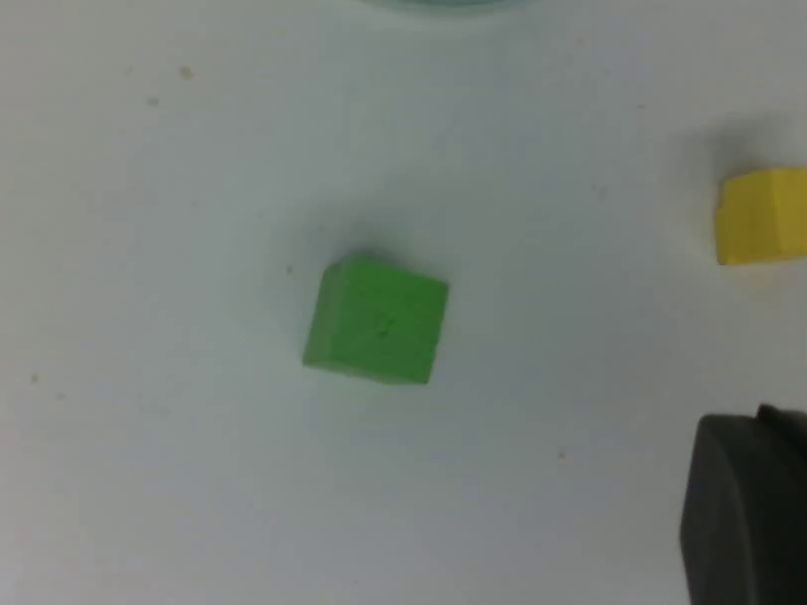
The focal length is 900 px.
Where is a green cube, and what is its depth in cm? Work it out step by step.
Location: (376, 322)
Edge pixels: (363, 377), (393, 260)
Apparent span = sqrt((393 - 363)**2 + (377 - 260)**2) = 121 px
Actual span ~ 3.8 cm
Depth = focal length * actual span / apparent span = 900 * 3.8 / 121 = 28.3 cm
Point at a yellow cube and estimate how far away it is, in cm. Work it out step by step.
Location: (779, 214)
Edge pixels: (773, 167), (783, 261)
Apparent span = sqrt((783 - 773)**2 + (261 - 167)**2) = 95 px
Actual span ~ 3.7 cm
Depth = focal length * actual span / apparent span = 900 * 3.7 / 95 = 35.1 cm
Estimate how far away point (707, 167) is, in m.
0.385
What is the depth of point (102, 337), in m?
0.290
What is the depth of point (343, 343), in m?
0.281
